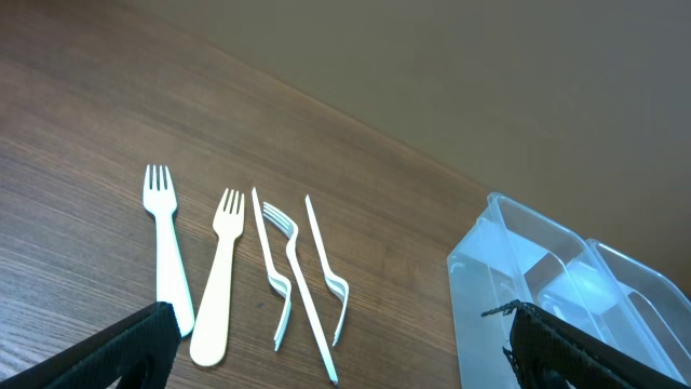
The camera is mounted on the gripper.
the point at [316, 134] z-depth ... 51.1 centimeters
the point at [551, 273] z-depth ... 42.4 centimeters
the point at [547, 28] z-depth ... 48.6 centimeters
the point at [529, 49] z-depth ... 50.4 centimeters
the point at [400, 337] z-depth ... 30.9 centimeters
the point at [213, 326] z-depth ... 23.9 centimeters
